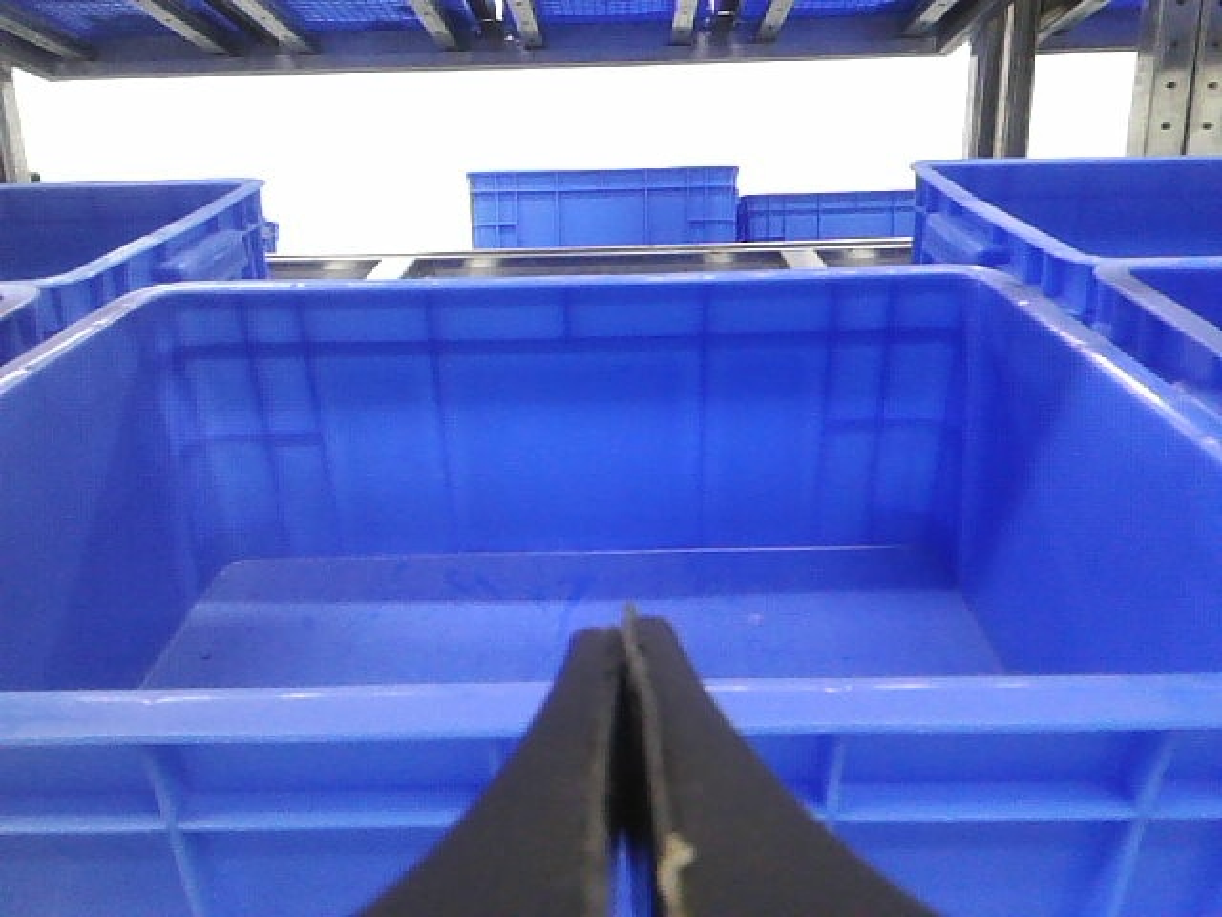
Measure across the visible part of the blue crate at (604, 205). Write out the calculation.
Real size ≈ 41.8 cm
Edge pixels: (473, 211), (736, 204)
Size in pixels = √((736 − 473)² + (211 − 204)²) = 263 px
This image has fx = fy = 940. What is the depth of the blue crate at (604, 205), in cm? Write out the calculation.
Distance = focal length × real size / size in pixels = 940 × 41.8 / 263 = 149.4 cm
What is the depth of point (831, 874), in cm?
6.5
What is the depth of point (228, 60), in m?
2.05
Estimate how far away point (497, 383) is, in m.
0.49
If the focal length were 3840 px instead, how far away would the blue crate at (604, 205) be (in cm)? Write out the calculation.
Distance = focal length × real size / size in pixels = 3840 × 41.8 / 263 = 610.3 cm
